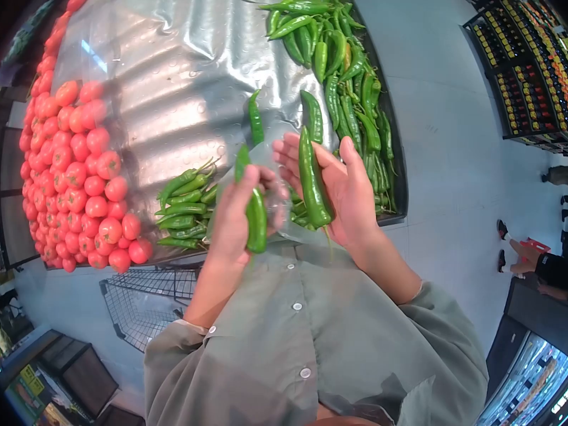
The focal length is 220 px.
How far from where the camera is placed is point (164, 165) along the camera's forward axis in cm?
48.1

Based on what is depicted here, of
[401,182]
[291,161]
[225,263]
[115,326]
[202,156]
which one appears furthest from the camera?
[115,326]

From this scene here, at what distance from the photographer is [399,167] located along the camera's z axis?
1.700 feet

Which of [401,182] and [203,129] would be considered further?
[401,182]

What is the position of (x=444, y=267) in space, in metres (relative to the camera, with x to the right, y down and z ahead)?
(1.361, 0.451, 1.457)

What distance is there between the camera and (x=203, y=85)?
383 mm

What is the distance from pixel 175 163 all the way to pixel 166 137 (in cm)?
6.9

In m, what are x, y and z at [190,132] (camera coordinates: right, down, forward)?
(-0.216, -0.184, 0.445)

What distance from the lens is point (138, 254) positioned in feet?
1.696

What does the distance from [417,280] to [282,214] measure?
262mm

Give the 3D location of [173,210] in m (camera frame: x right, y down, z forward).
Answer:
(-0.282, -0.009, 0.511)

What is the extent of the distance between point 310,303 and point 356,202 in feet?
0.482

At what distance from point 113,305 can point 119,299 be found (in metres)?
0.060

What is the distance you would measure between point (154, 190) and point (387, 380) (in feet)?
2.016

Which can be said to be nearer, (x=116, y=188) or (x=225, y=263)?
(x=225, y=263)

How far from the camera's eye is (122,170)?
464 millimetres

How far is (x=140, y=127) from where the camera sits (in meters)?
0.416

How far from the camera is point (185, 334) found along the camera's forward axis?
0.289 meters

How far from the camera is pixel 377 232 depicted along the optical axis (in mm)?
251

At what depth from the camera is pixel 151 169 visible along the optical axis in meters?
0.480

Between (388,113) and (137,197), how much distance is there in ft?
2.394

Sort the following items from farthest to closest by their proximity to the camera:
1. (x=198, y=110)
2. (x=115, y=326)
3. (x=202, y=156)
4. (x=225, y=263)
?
(x=115, y=326) → (x=202, y=156) → (x=198, y=110) → (x=225, y=263)

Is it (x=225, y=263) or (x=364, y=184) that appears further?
(x=225, y=263)
